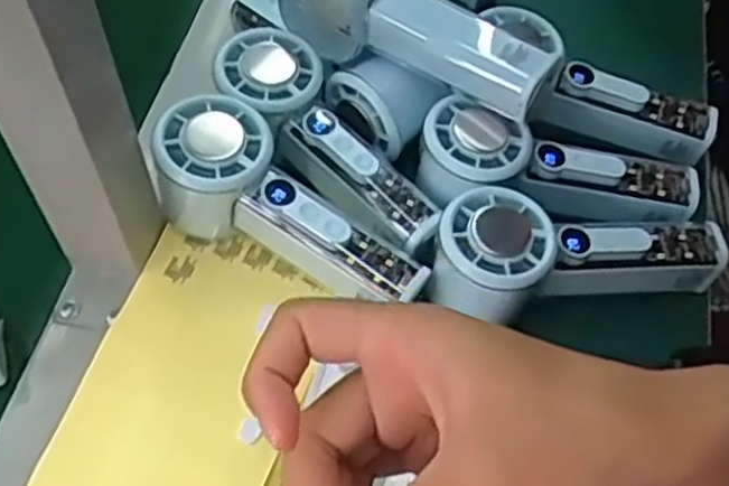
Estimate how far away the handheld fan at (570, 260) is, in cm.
43.3
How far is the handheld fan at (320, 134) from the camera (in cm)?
45.2
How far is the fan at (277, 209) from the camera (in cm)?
43.1
